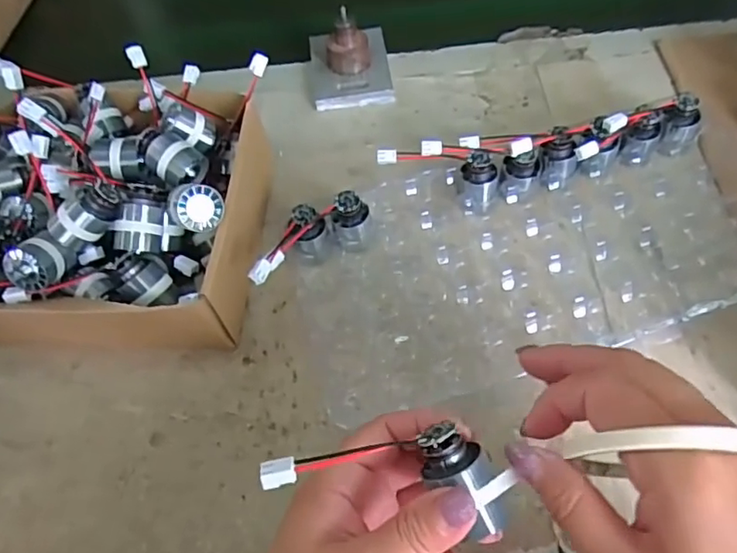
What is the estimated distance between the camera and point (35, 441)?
37.5 centimetres

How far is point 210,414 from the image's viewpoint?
1.231 feet

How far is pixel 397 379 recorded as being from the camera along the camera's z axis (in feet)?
1.230

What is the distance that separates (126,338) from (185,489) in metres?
0.098

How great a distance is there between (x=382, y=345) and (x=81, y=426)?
0.664 feet

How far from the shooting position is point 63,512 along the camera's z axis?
0.347 meters

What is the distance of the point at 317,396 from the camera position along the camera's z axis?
0.374m

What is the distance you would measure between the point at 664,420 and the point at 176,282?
11.57 inches

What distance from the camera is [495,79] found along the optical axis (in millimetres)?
525

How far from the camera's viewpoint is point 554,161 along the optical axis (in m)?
0.432

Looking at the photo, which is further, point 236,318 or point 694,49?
point 694,49

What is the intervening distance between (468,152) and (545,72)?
167 mm

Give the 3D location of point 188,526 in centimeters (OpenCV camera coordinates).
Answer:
(-10.4, 14.4, 33.8)

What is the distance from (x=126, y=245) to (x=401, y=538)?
0.247 m

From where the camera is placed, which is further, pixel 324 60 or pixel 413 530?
pixel 324 60

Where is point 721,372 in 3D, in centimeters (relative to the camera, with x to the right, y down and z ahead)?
(22.0, 6.0, 36.3)

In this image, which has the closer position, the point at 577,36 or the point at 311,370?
the point at 311,370

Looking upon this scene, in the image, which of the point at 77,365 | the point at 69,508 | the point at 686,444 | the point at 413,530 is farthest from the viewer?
the point at 77,365

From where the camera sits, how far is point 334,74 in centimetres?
53.0

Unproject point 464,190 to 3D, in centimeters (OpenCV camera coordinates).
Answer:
(7.2, -6.4, 43.5)

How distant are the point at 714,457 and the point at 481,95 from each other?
0.389 metres

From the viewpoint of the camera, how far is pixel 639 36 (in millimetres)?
537

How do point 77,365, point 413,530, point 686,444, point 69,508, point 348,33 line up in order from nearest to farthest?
point 686,444, point 413,530, point 69,508, point 77,365, point 348,33
